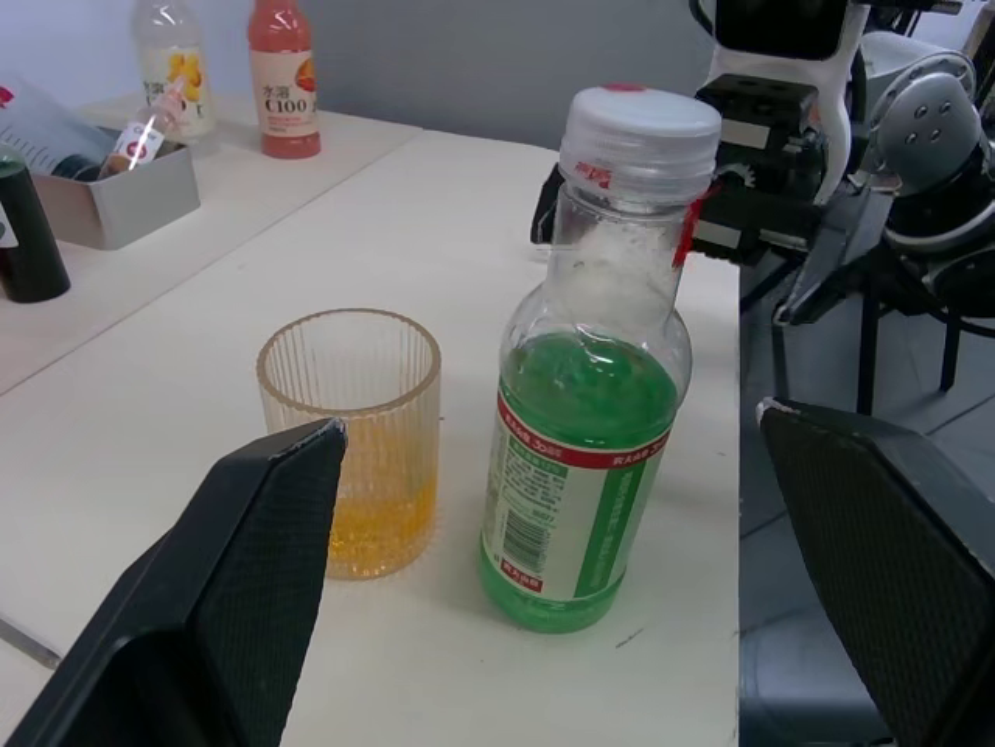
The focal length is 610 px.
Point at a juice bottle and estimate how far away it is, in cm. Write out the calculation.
Location: (167, 31)
Edges: (143, 76), (204, 65)
Size in pixels = √((204 - 143)² + (76 - 65)²) = 62 px
Real size ≈ 5.7 cm
Depth = focal length · real size / size in pixels = 610 · 5.7 / 62 = 56.1 cm
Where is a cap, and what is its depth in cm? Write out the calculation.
Location: (638, 140)
Edges: (566, 129), (714, 159)
Size in pixels = √((714 - 566)² + (159 - 129)²) = 151 px
Real size ≈ 3.8 cm
Depth = focal length · real size / size in pixels = 610 · 3.8 / 151 = 15.4 cm
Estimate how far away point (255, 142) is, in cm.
68.0
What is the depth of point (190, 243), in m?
0.488
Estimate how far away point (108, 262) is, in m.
0.452
